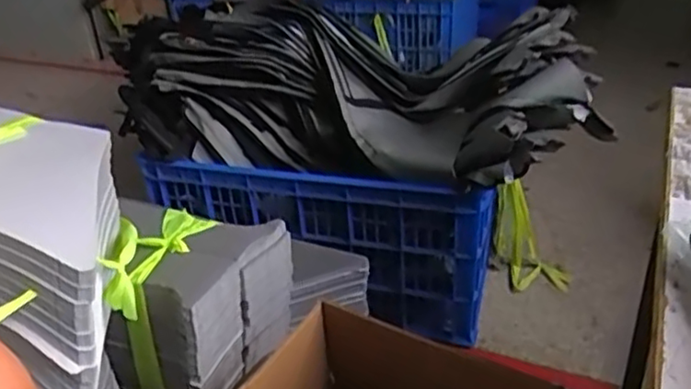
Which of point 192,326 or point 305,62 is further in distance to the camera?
point 305,62

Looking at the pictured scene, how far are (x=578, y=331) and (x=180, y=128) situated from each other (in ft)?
3.37

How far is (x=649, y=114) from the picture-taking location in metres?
2.39

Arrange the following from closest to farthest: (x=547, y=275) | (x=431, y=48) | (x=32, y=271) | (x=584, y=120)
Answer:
(x=32, y=271), (x=584, y=120), (x=547, y=275), (x=431, y=48)

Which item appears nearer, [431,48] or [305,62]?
[305,62]

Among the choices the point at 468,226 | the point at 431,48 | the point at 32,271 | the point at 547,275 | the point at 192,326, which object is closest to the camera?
the point at 32,271

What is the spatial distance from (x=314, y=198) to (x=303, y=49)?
1.269 feet

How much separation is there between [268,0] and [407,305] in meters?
0.87

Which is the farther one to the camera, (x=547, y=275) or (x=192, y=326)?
(x=547, y=275)

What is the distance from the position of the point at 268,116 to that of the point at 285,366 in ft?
2.74

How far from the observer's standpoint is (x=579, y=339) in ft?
4.80

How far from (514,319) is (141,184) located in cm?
94.1

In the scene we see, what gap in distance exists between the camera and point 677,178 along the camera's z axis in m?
0.68

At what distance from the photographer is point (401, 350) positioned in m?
0.86

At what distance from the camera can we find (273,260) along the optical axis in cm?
101.4

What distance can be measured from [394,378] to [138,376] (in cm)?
38.6

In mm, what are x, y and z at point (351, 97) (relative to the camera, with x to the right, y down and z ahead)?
(13, -222, 1472)

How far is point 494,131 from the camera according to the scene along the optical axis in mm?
1211

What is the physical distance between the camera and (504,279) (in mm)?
1684

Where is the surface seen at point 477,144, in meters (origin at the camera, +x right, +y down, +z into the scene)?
(0.253, -0.096, 1.242)

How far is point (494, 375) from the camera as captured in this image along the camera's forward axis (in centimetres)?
79.3

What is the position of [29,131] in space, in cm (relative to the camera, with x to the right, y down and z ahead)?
(-45.7, -9.2, 92.6)

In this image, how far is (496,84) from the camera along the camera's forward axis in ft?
4.48
